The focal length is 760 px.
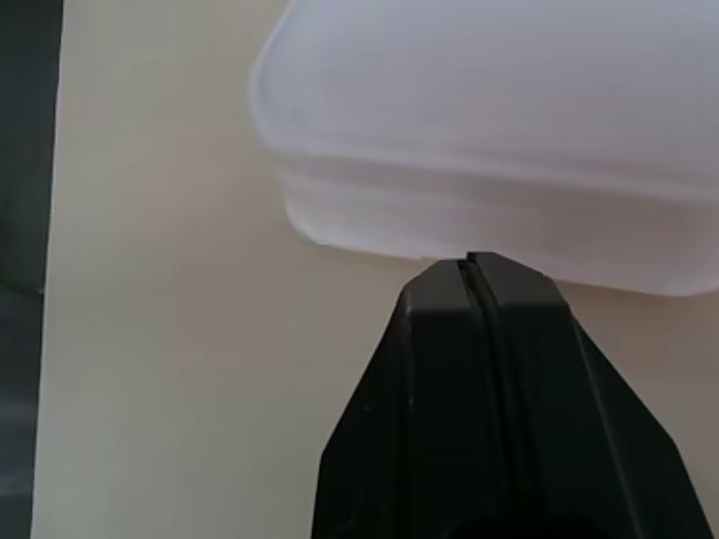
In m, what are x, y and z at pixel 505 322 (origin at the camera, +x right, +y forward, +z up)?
(0.013, 0.068, -0.005)

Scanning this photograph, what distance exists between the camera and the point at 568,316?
7.1cm

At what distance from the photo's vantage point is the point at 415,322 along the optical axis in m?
0.069

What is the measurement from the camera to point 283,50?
112 mm

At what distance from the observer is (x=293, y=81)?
108 millimetres

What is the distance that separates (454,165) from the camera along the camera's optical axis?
0.320 feet

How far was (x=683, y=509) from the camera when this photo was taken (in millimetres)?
61

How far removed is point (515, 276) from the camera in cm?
7.8

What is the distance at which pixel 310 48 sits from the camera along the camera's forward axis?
11.1cm

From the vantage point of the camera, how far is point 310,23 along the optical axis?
0.114 metres

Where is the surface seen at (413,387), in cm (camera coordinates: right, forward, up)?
(0.5, 6.4, -1.0)

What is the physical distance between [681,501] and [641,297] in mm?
54

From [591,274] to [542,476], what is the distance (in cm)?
5.6

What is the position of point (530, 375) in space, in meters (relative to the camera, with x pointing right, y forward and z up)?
(0.015, 0.064, -0.009)
